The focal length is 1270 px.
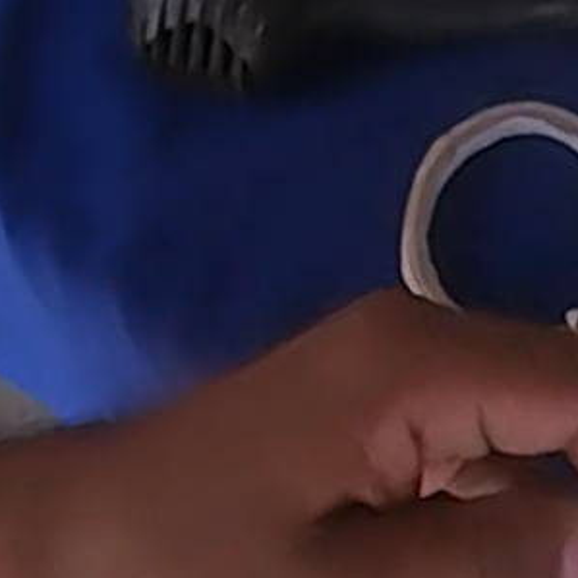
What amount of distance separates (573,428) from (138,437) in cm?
9.0

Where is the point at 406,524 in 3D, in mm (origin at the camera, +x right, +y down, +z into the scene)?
(23, 45, 251)

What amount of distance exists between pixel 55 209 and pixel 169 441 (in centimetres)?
22.6

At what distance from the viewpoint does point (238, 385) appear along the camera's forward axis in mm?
266

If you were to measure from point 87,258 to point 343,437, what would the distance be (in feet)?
0.81

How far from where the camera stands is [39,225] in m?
0.48

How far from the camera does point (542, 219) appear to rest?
485 millimetres

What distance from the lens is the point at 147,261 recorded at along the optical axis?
0.47 metres

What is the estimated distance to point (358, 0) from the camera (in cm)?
45.9

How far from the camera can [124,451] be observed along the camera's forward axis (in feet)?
0.90

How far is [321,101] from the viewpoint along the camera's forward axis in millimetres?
467

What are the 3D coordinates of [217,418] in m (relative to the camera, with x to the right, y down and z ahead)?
(-0.014, 0.026, 0.263)

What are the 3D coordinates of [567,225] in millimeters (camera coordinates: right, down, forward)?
(107, -24, 484)

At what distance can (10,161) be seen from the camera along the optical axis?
0.48 metres

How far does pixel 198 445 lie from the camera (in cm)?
26.3
